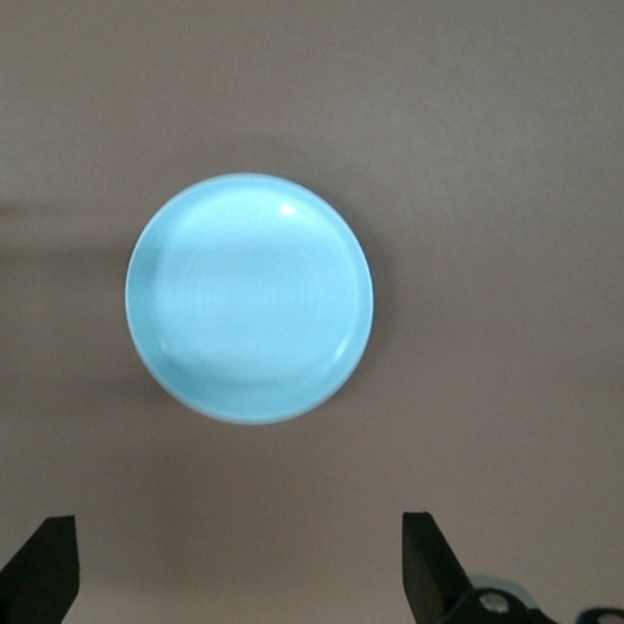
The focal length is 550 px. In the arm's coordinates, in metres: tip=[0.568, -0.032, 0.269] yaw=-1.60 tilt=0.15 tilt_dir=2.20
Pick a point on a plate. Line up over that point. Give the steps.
Plate: at (252, 299)
Where the gripper would land: (301, 328)
Gap right in the image ≈ -0.038 m
Gap up in the image ≈ 0.022 m
Image right, in the arm's axes = (cos(yaw), sin(yaw)) = (cos(-1.60), sin(-1.60)) = (-0.029, -1.000)
Image up, in the arm's axes = (-sin(yaw), cos(yaw)) = (1.000, -0.029)
Move = gap right · image right + gap up · image up = -0.038 · (-0.029, -1.000) + 0.022 · (1.000, -0.029) = (0.023, 0.037) m
New position = tip + move = (0.568, -0.032) + (0.023, 0.037) = (0.591, 0.005) m
Distance to move = √(0.023² + 0.037²) = 0.044 m
Lined up to begin with (within 0.02 m)? 0.044 ≥ 0.02, so no
